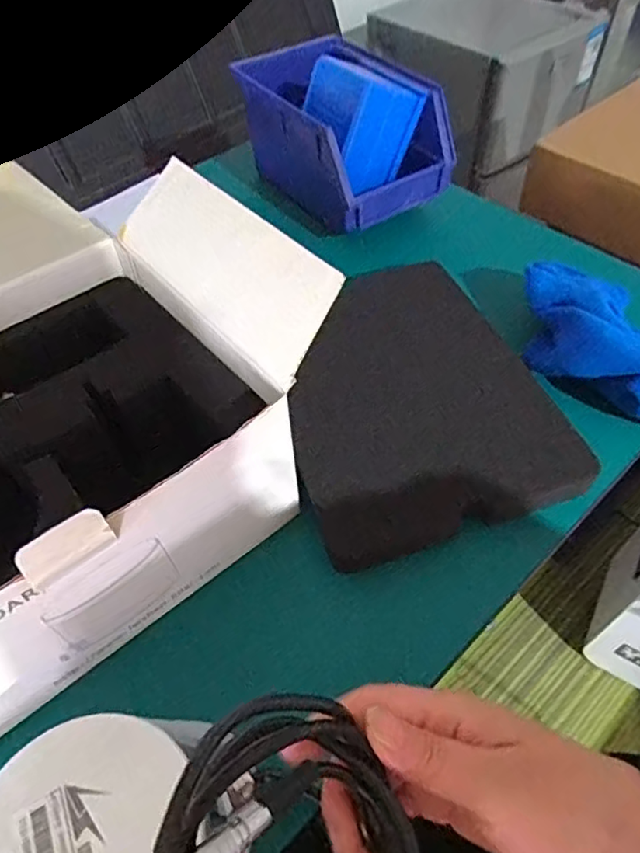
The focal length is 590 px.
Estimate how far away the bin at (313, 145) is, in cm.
61.6
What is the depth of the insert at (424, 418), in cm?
46.1
